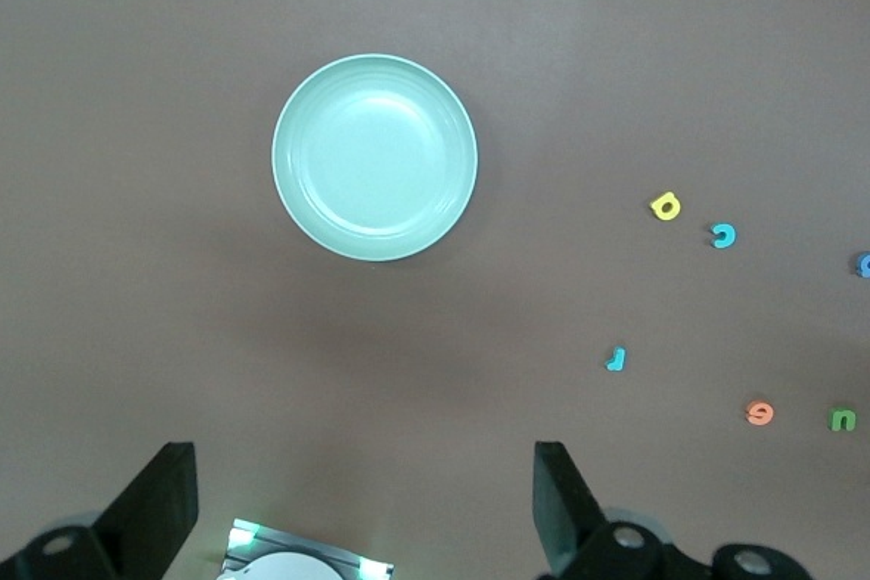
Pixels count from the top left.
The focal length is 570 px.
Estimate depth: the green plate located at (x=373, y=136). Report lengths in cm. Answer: around 56.3 centimeters
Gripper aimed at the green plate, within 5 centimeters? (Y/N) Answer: N
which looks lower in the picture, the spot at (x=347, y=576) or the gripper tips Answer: the spot at (x=347, y=576)
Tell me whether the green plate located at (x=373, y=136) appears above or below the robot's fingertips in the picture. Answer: above
